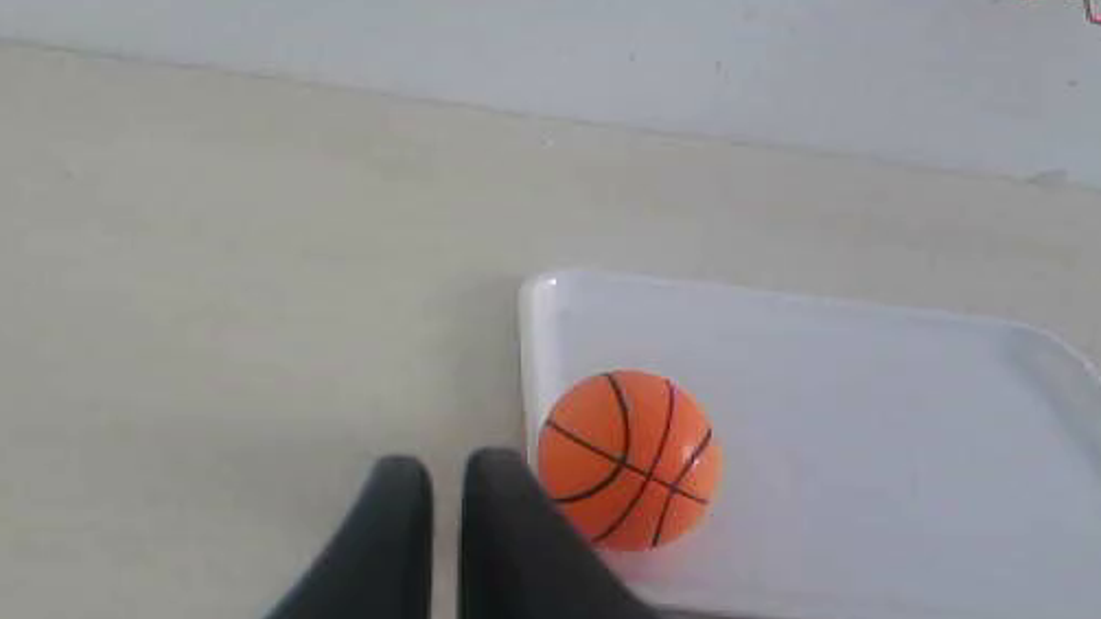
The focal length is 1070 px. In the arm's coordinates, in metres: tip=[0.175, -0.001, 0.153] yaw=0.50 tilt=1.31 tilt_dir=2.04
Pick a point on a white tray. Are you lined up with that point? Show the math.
White tray: at (887, 453)
Going straight down, the gripper lands: below the picture
Gap right in the picture ≈ 0.203 m
Gap up in the picture ≈ 0.244 m
Picture right, in the arm's axes = (cos(yaw), sin(yaw)) = (cos(0.50), sin(0.50)) = (0.878, 0.479)
Picture up, in the arm's axes = (-sin(yaw), cos(yaw)) = (-0.479, 0.878)
Move = gap right × picture right + gap up × picture up = 0.203 × (0.878, 0.479) + 0.244 × (-0.479, 0.878) = (0.061, 0.311) m
Goal = tip + move = (0.175, -0.001) + (0.061, 0.311) = (0.236, 0.310) m
Length of the move = √(0.061² + 0.311²) = 0.317 m
Lined up (within 0.02 m)? 0.317 ≥ 0.02, so no
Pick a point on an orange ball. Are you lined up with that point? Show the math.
Orange ball: at (627, 458)
Going straight down, the gripper lands: below the picture
Gap right in the picture ≈ 0.073 m
Gap up in the picture ≈ 0.170 m
Picture right, in the arm's axes = (cos(yaw), sin(yaw)) = (cos(0.50), sin(0.50)) = (0.878, 0.479)
Picture up, in the arm's axes = (-sin(yaw), cos(yaw)) = (-0.479, 0.878)
Move = gap right × picture right + gap up × picture up = 0.073 × (0.878, 0.479) + 0.170 × (-0.479, 0.878) = (-0.017, 0.184) m
Goal = tip + move = (0.175, -0.001) + (-0.017, 0.184) = (0.158, 0.183) m
Length of the move = √((-0.017)² + 0.184²) = 0.185 m
Lined up (within 0.02 m)? 0.185 ≥ 0.02, so no
